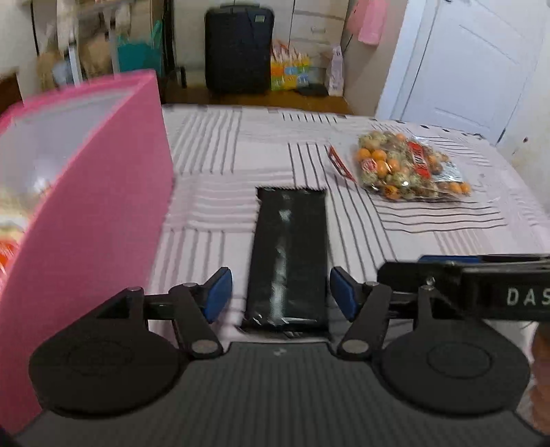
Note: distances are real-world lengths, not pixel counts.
The distance of the point at (146, 16) from the point at (495, 199) is about 180.0 centimeters.
The point at (127, 181) lies at a distance from the point at (285, 112) of about 28.9 centimeters.
The point at (339, 222) sits 21.3 centimeters from the camera.
The scene depth at the point at (360, 292) is 10.6 centimeters.
